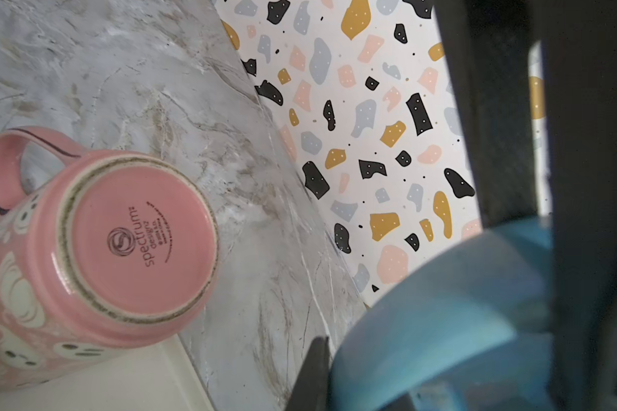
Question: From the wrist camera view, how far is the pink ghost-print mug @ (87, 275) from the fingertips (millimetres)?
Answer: 107

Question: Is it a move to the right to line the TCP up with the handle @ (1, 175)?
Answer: no

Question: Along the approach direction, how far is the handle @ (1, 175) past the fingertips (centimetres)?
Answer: 11.6

